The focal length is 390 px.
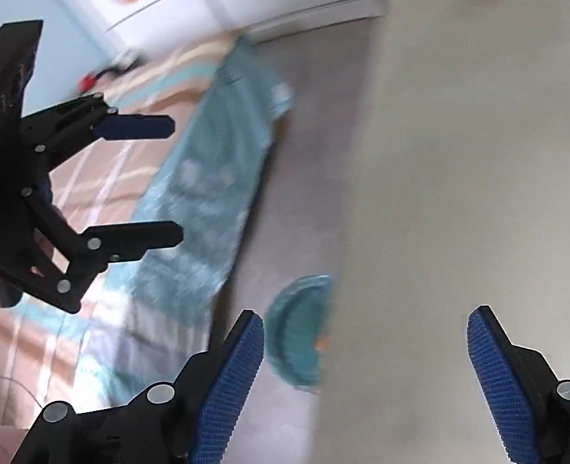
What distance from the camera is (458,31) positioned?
12.02 inches

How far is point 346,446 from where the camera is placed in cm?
19.8

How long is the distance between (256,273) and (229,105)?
0.512 meters

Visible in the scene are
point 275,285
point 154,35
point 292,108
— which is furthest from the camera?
point 154,35

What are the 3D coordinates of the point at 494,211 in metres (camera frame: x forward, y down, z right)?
(0.217, -0.013, 0.130)

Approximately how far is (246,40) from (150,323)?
0.916 meters

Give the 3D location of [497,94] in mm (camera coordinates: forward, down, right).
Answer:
(254, -108, 161)

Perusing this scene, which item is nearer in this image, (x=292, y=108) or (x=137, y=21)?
(x=292, y=108)

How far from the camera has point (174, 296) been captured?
0.930 meters

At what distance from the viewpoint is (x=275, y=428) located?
0.945 m

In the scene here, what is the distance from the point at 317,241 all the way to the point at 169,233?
95.7 centimetres

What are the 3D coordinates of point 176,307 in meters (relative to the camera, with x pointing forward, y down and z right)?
(0.930, 0.184, -0.276)

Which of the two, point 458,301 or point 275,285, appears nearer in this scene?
point 458,301

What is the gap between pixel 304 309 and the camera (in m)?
0.850

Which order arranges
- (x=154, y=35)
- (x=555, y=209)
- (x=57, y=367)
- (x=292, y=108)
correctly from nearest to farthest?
(x=555, y=209) < (x=57, y=367) < (x=292, y=108) < (x=154, y=35)

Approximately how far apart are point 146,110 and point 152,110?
0.124ft

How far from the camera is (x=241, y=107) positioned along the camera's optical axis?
3.779ft

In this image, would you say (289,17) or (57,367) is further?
(289,17)

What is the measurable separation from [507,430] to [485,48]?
1.055ft

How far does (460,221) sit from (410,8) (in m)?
0.270

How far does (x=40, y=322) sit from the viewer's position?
3.048 feet

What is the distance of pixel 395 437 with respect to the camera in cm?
18.8

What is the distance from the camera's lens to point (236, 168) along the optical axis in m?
1.141
